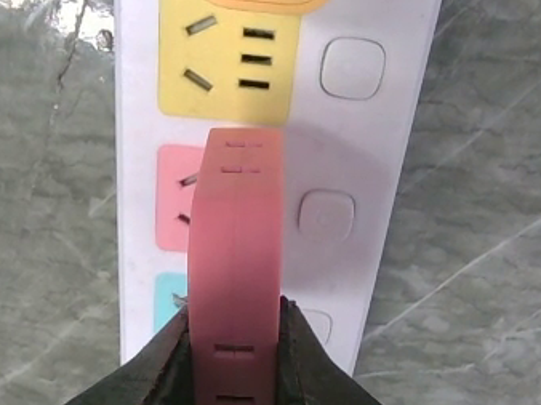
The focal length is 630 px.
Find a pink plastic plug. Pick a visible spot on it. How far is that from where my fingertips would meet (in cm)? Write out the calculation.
Where the fingertips would meet: pixel (237, 318), depth ~ 14.9 cm
Pink plastic plug: pixel (236, 242), depth ~ 11.0 cm
Forward = object depth - fingertip depth = 11.0 - 14.9 = -3.9 cm
Right of the fingertips ~ 0.1 cm
Down from the fingertips ~ -1.8 cm
Total distance = sqrt(forward**2 + right**2 + down**2) = sqrt((-3.9)**2 + 0.1**2 + (-1.8)**2) = 4.3 cm
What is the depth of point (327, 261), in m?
0.186
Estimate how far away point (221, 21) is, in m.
0.151
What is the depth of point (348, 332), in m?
0.201
